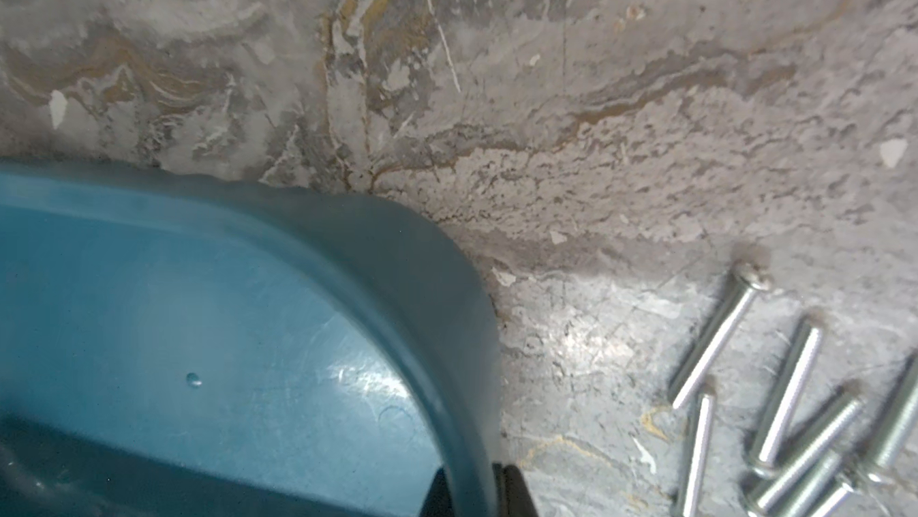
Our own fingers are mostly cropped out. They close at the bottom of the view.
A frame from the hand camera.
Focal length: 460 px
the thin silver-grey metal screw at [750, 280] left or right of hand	right
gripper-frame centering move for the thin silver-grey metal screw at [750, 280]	right: 6.5 centimetres / up: 2.7 centimetres
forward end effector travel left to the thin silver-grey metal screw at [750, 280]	3.3 centimetres
